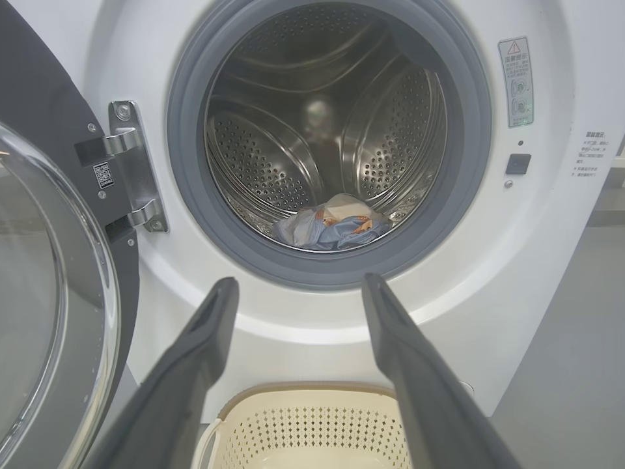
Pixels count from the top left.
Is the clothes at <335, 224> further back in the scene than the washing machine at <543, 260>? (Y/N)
Y

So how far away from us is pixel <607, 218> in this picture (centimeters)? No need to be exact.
Somewhere near 116 centimetres.

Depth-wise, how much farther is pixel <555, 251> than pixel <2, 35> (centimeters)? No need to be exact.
Depth difference is 19 centimetres.

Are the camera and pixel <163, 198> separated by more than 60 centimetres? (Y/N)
N

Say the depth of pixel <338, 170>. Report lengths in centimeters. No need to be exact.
68 centimetres from the camera.

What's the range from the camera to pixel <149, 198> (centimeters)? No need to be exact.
Depth: 33 centimetres.

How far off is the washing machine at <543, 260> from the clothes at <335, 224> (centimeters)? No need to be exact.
The distance is about 27 centimetres.

